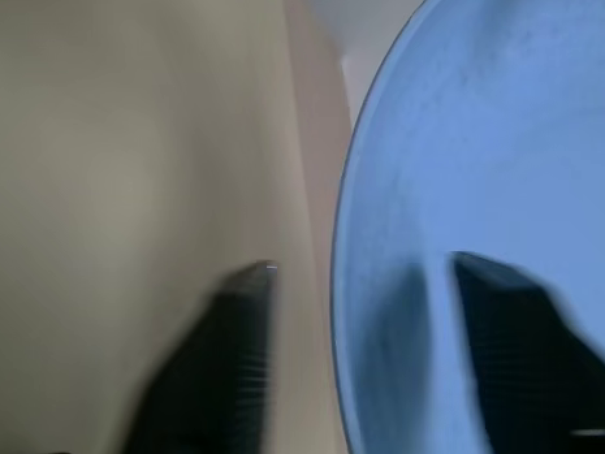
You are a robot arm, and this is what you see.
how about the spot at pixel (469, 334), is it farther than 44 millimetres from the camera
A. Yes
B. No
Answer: A.
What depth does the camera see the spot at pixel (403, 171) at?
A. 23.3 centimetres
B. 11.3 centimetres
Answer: B.
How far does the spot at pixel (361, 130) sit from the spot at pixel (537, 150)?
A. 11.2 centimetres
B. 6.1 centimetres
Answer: B.
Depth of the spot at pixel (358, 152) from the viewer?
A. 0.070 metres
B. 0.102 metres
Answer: B.
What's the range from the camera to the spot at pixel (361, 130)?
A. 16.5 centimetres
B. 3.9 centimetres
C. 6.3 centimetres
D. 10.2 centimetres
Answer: D.
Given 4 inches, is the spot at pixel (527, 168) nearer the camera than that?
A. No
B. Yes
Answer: A.
